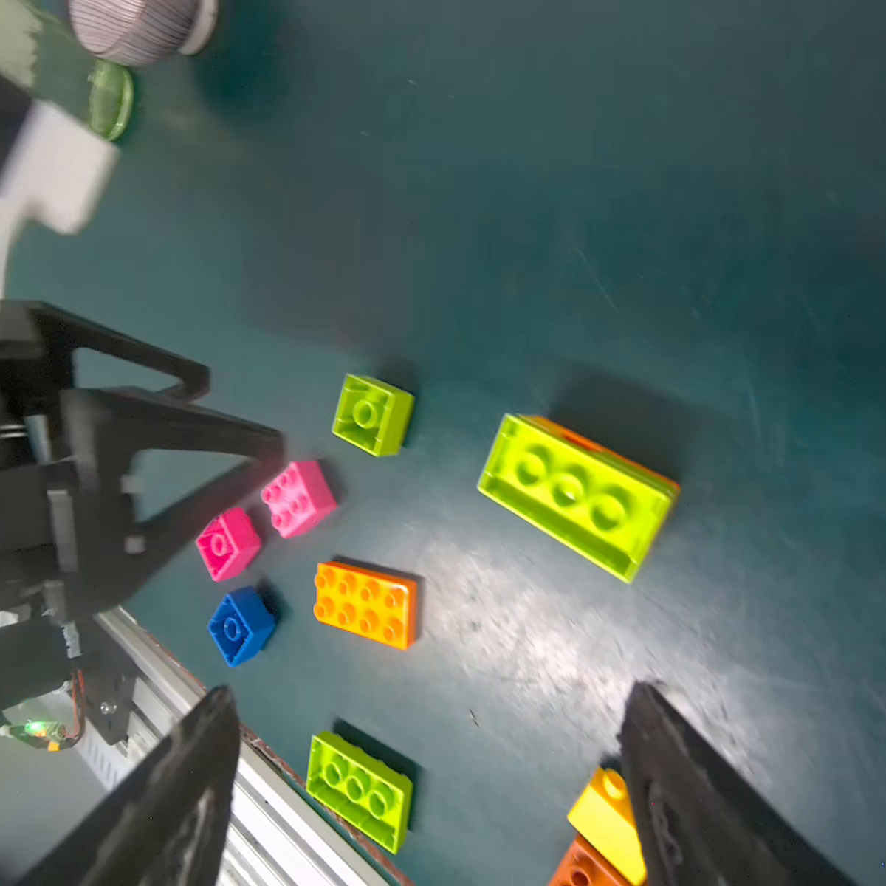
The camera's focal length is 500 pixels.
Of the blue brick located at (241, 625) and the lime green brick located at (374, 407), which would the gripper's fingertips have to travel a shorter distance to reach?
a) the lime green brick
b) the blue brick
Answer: a)
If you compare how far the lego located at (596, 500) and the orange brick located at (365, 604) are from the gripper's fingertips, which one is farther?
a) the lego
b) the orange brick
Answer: b)
